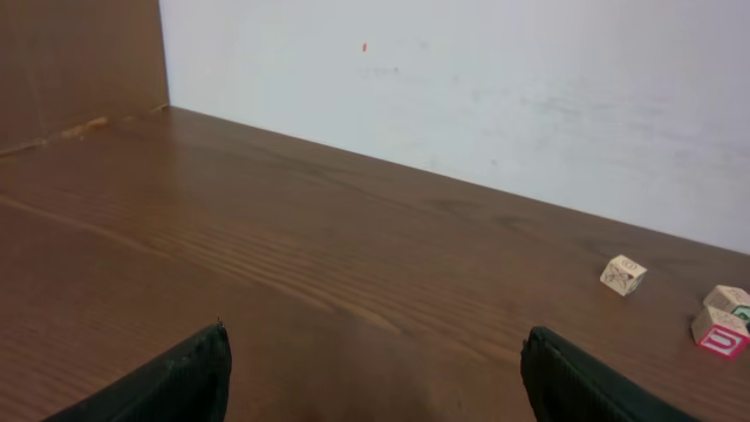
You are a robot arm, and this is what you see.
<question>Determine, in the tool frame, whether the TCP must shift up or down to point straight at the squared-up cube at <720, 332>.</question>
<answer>You'd move down.</answer>
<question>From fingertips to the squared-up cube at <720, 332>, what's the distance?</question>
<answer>Estimated at 0.42 m.</answer>
